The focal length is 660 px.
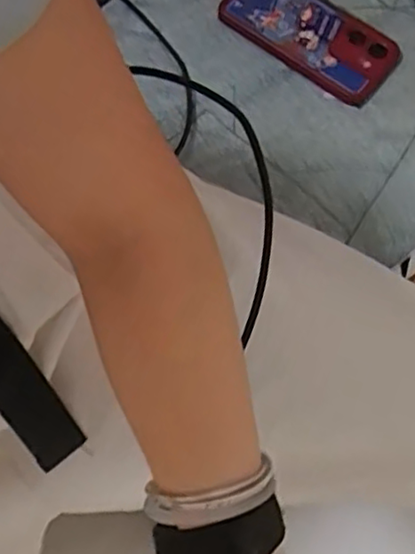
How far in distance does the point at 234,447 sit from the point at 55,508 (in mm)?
209

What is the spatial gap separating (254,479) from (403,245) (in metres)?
0.31

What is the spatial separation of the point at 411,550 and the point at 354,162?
0.50 metres

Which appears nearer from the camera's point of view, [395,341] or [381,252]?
[395,341]

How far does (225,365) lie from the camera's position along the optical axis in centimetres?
30.6

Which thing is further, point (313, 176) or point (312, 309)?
point (313, 176)

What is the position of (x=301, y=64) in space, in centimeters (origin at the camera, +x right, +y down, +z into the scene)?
(8.5, -19.3, 58.3)

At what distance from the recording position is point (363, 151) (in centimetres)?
56.6

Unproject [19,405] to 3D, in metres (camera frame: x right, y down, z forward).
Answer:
(-0.112, 0.077, 0.413)

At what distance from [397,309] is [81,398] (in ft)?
0.76

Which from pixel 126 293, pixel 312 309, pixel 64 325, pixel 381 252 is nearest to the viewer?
pixel 126 293

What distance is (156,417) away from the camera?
304 millimetres

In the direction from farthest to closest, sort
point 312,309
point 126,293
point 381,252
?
point 381,252 → point 312,309 → point 126,293

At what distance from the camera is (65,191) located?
0.872 feet

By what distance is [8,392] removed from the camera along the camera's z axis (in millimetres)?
403

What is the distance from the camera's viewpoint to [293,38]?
591mm

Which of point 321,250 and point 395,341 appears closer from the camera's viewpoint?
point 395,341

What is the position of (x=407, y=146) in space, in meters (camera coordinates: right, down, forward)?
(0.177, -0.115, 0.565)

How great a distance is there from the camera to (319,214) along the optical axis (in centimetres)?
55.8

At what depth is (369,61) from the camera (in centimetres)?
57.5

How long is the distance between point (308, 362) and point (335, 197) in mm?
164

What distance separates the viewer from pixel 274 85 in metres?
0.58
